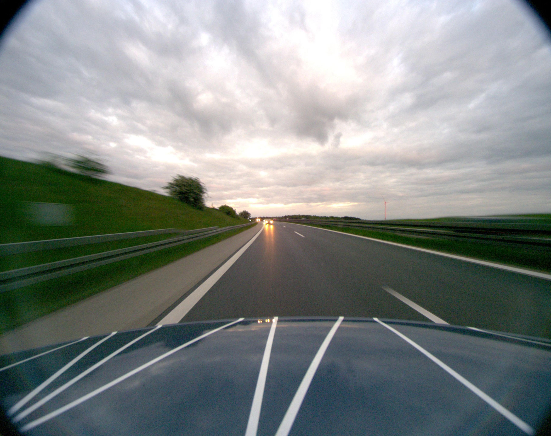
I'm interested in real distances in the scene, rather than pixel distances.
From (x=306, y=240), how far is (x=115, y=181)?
851 inches

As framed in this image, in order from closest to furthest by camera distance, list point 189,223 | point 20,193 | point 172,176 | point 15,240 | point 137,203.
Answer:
point 15,240, point 20,193, point 137,203, point 189,223, point 172,176

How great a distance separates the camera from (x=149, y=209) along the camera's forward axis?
1753 cm

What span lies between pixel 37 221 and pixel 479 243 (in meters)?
16.6

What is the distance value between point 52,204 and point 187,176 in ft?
77.7

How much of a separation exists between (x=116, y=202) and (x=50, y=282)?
14.1 meters

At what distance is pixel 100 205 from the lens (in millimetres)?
12808

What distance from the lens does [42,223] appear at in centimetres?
776

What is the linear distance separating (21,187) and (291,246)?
566 inches

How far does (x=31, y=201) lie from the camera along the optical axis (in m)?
9.08

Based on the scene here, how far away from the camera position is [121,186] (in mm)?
19811

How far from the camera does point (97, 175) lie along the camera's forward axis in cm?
1750

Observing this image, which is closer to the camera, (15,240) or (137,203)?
(15,240)

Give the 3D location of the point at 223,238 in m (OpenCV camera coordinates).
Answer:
(-4.27, 1.48, 15.43)

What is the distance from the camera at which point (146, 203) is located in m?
19.1

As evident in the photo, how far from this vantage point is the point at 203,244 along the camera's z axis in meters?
11.9

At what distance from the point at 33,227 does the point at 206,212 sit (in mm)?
25709

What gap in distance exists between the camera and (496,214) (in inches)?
949

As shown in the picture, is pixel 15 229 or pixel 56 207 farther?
pixel 56 207

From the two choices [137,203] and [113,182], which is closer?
[137,203]

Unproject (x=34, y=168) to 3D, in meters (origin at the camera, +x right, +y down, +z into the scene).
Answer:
(-16.60, -3.54, 13.29)

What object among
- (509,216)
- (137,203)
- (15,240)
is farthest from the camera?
(509,216)

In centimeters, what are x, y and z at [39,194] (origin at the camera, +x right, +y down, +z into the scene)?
(-1256, -138, 1027)
